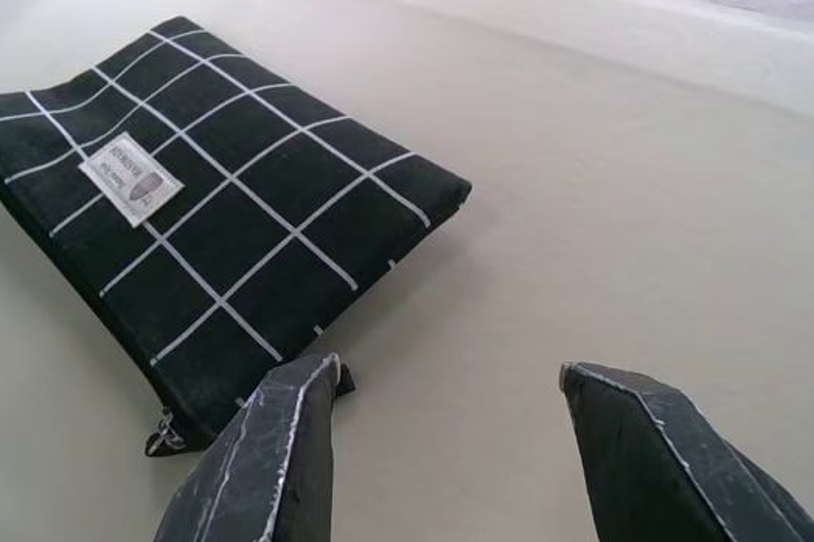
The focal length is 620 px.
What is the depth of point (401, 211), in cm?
21.9
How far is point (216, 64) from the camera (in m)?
0.286
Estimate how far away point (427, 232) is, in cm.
21.9
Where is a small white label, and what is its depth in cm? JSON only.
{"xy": [129, 177], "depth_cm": 25.4}
